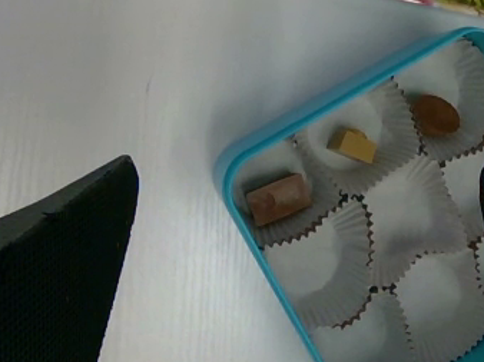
If the small tan cube located at column 357, row 143 were shoved to the right across the picture, would it head toward the edge or the middle? Answer in JSON.
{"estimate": "the edge"}
Which would survive longer if the image were gradually cropped from the left: the brown-pink block located at column 278, row 196 or the small tan cube located at column 357, row 143? Answer in JSON.
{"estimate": "the small tan cube"}
